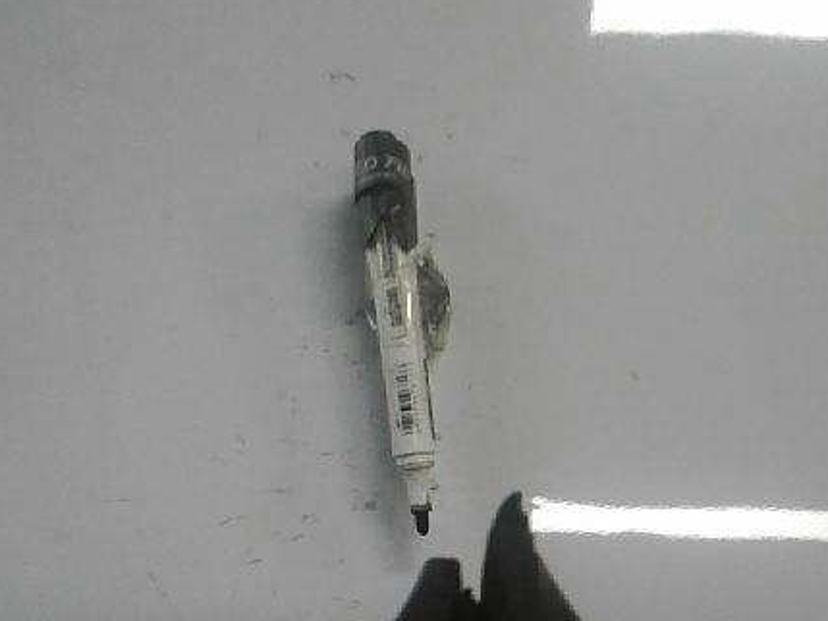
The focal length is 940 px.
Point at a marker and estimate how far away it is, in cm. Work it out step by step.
Location: (406, 288)
Edges: (390, 134), (430, 517)
Span in the image = √((430 - 390)² + (517 - 134)²) = 385 px
Real span ≈ 13.0 cm
Depth = focal length · real span / span in the image = 940 · 13.0 / 385 = 31.7 cm
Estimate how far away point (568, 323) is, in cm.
34.1
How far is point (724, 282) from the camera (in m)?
0.345
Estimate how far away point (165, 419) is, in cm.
33.2
